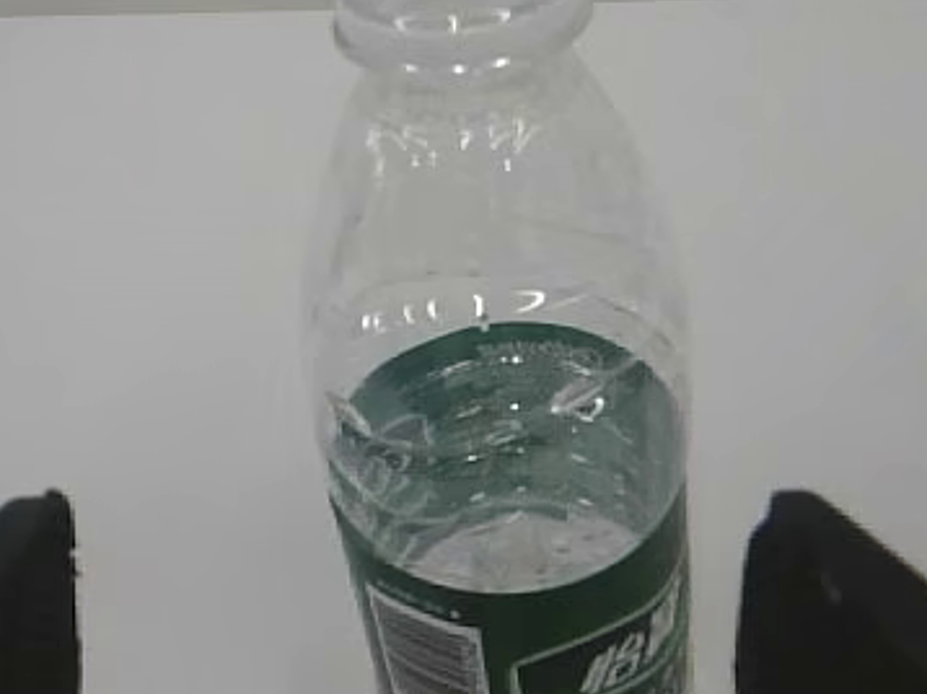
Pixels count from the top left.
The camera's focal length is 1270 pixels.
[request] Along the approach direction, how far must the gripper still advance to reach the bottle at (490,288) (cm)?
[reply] 5.8
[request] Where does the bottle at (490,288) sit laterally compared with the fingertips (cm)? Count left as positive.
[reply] -1.4
